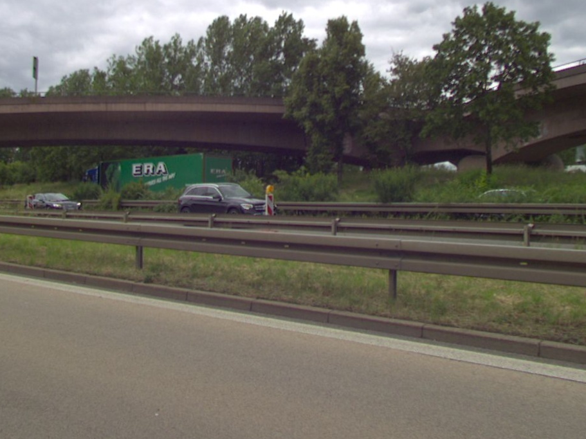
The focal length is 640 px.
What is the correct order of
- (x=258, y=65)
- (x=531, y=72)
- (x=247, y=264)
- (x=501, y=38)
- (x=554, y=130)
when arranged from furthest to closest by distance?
(x=258, y=65)
(x=554, y=130)
(x=501, y=38)
(x=531, y=72)
(x=247, y=264)

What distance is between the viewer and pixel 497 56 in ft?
144

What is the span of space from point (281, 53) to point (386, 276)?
6565cm

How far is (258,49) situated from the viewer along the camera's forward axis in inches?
2797

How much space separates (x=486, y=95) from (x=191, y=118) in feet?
78.0

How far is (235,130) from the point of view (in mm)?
57021

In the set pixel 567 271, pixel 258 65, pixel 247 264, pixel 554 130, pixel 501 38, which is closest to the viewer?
pixel 567 271

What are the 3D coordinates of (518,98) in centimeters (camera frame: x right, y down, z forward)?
(1376, -731, 4036)

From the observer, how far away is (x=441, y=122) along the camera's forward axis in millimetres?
41539

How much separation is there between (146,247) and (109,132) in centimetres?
4674

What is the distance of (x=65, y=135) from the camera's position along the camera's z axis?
52150 mm

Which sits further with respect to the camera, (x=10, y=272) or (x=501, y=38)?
(x=501, y=38)

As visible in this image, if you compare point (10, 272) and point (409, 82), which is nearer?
point (10, 272)

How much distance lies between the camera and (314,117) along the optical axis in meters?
49.2

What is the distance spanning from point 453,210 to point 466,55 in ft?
68.2

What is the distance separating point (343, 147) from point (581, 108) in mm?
17375

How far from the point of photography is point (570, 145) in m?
51.8

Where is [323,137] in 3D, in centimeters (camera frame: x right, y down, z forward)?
(227, -625, 5010)

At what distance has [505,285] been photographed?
742cm

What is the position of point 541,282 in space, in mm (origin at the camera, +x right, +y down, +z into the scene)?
(2160, 524, 5916)

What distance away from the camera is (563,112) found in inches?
1881

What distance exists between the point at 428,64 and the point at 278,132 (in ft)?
69.4

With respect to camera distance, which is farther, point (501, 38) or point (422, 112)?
point (422, 112)
